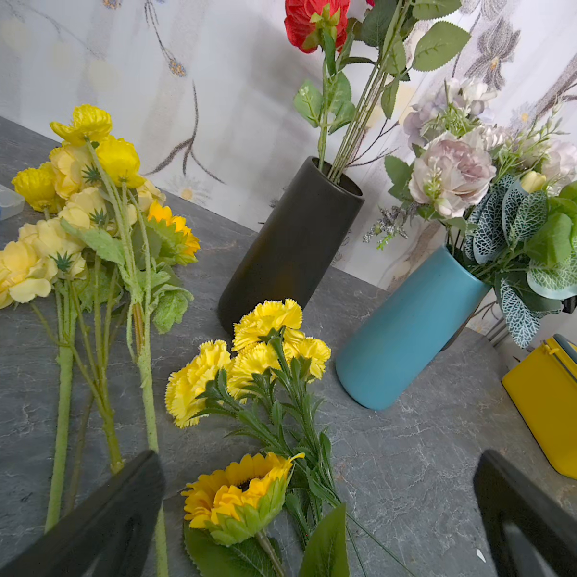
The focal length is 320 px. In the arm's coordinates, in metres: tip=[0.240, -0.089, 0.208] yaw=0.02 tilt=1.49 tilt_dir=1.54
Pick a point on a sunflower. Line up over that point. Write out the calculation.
Sunflower: at (240, 495)
Where the gripper would land: below the picture
Gap right in the picture ≈ 0.029 m
Gap up in the picture ≈ 0.059 m
Picture right, in the arm's axes = (cos(yaw), sin(yaw)) = (cos(0.02), sin(0.02)) = (1.000, 0.020)
Picture up, in the arm's axes = (-sin(yaw), cos(yaw)) = (-0.020, 1.000)
Move = gap right × picture right + gap up × picture up = 0.029 × (1.000, 0.020) + 0.059 × (-0.020, 1.000) = (0.028, 0.060) m
Goal = tip + move = (0.240, -0.089) + (0.028, 0.060) = (0.268, -0.029) m
Distance to move = √(0.028² + 0.060²) = 0.066 m
Already lined up (within 0.02 m)? 0.066 ≥ 0.02, so no
